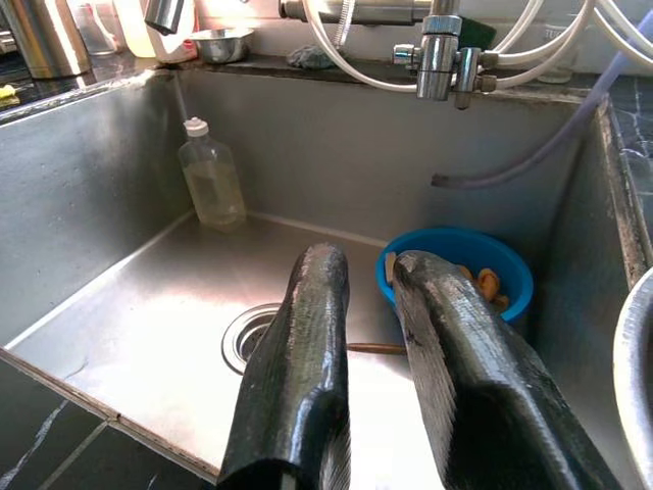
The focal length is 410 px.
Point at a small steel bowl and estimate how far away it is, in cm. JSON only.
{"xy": [220, 46], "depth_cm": 52.4}
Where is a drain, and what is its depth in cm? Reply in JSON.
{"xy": [246, 331], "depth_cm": 47.1}
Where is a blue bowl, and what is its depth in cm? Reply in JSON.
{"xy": [470, 249], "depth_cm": 47.7}
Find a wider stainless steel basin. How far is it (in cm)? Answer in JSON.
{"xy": [118, 305], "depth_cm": 50.2}
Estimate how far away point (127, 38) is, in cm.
59.0
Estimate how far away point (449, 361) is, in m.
0.063
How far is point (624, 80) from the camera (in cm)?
36.3
